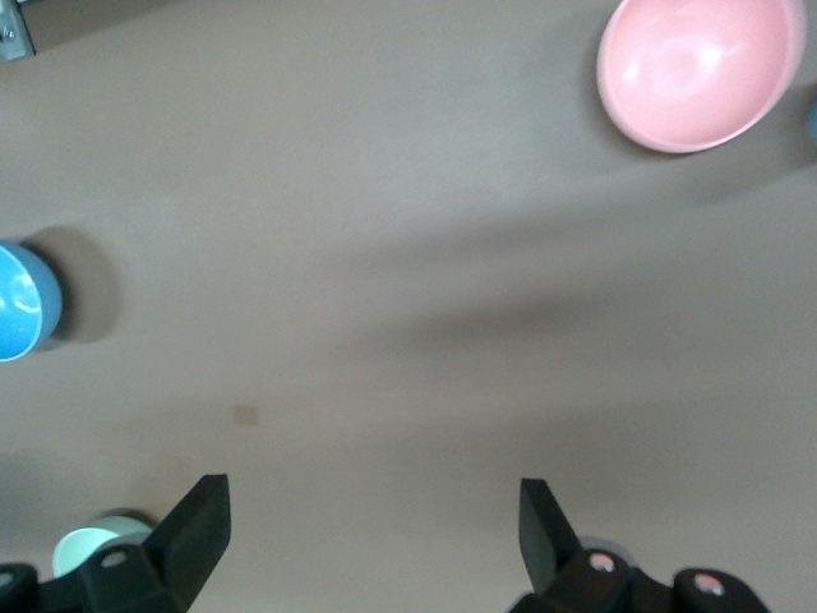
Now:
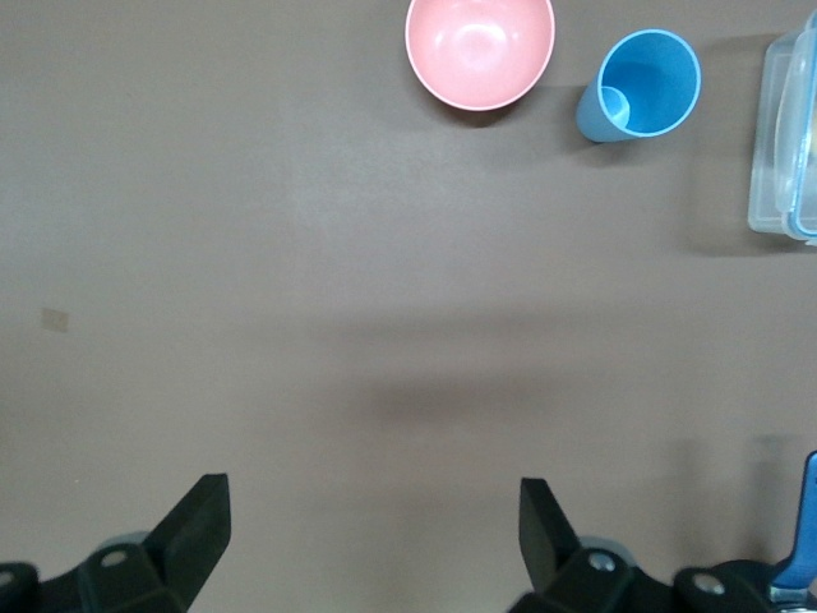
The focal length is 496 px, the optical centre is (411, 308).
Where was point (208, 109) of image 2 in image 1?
[372, 183]
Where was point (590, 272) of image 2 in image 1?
out of view
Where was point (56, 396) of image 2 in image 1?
[260, 484]
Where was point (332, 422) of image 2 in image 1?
hidden
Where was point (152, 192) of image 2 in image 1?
[325, 279]
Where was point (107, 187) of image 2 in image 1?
[280, 280]
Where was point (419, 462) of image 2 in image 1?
[640, 524]
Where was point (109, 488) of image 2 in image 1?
[320, 563]
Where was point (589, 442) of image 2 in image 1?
out of view
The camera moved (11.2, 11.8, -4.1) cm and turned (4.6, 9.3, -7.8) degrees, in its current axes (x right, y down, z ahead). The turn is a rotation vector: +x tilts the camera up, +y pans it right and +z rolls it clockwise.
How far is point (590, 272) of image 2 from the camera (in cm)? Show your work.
Match in image 1: out of view, so can't triangulate
Estimated depth: about 52.8 cm
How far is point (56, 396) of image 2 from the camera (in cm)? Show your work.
Match in image 1: (260, 484)
Lens distortion: small
Without the rotation = (260, 484) rotated by (-4.6, -9.3, 7.8) degrees = (131, 514)
Parallax in y = 514 - 396 = 118 px
Pixels from centre = 514 - 308 = 206 px
Depth = (focal length * move down - pixels from centre * move ahead) / parallax = (496 * 11.8 - 206 * (-4.1)) / 118 = (5852.8 - (-844.6)) / 118 = 6697.4 / 118 = 56.8 cm
